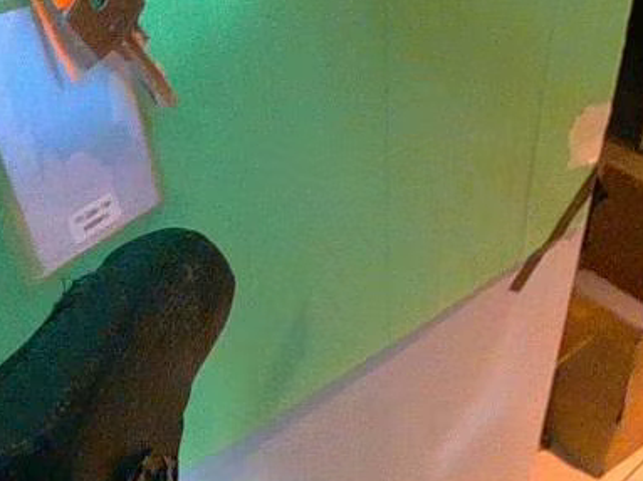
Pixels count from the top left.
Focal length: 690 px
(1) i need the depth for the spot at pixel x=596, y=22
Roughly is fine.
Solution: 40 centimetres.
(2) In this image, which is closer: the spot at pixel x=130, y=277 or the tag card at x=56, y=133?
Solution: The spot at pixel x=130, y=277.
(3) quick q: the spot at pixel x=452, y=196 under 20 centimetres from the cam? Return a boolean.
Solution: False
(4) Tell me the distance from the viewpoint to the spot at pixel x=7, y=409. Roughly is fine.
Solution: 6 centimetres.
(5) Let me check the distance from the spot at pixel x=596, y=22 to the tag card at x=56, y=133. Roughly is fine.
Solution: 32 centimetres.
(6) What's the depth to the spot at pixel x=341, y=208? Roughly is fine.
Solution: 33 centimetres.
